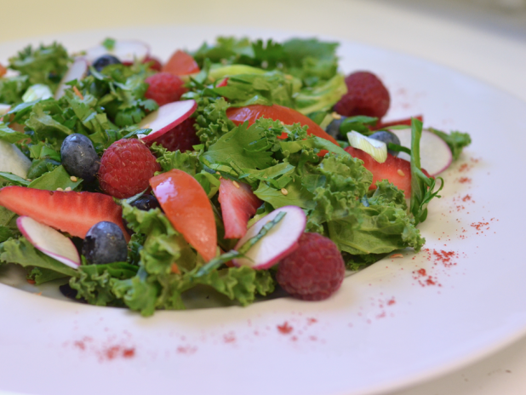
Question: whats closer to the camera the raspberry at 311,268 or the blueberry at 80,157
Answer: Closer: the raspberry

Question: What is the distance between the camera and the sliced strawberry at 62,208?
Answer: 27.3 cm.

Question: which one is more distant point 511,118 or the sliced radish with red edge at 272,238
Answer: The farther one is point 511,118.

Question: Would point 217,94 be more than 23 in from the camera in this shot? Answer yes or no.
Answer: no

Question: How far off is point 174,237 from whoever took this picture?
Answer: Roughly 26.0 cm.

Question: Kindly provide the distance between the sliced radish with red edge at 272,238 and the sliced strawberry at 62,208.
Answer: ~6.2 cm

